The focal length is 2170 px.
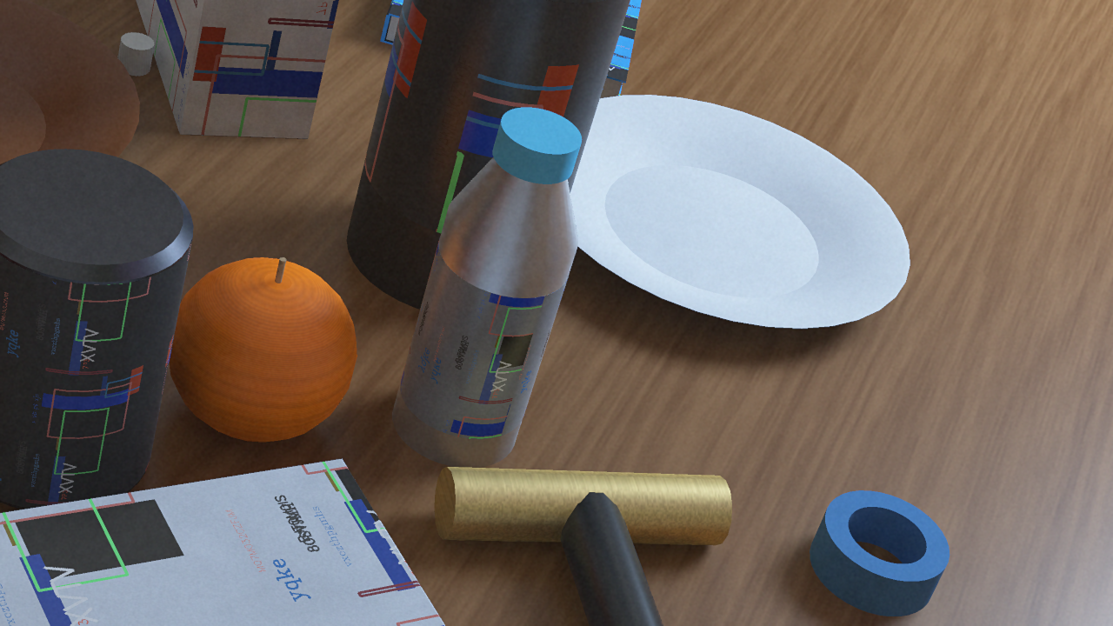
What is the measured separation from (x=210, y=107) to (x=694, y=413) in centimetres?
25.8

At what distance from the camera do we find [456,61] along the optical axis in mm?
849

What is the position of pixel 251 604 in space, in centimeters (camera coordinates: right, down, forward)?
(-9.5, 9.1, 67.3)

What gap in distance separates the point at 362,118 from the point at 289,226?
0.103 m

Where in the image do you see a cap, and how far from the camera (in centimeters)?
[136,53], 99.5 centimeters

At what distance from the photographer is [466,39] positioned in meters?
0.842

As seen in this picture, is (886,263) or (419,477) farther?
(886,263)

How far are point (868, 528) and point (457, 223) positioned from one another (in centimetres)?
21.1

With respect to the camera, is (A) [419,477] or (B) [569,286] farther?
(B) [569,286]

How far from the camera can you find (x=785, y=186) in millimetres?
1058

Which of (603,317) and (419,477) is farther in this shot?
(603,317)

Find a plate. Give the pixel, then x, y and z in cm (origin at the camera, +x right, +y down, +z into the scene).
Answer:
(733, 216), at (8.4, -4.6, 103.1)

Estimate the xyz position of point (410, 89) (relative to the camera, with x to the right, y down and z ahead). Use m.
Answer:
(-0.058, -0.090, 0.869)

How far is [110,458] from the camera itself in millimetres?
754

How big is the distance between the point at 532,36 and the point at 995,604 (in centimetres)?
28.8

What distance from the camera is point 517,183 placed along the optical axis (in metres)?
0.777

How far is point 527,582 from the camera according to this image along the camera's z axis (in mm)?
797

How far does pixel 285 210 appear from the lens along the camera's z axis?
0.947 m

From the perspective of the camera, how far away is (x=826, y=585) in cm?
83.8
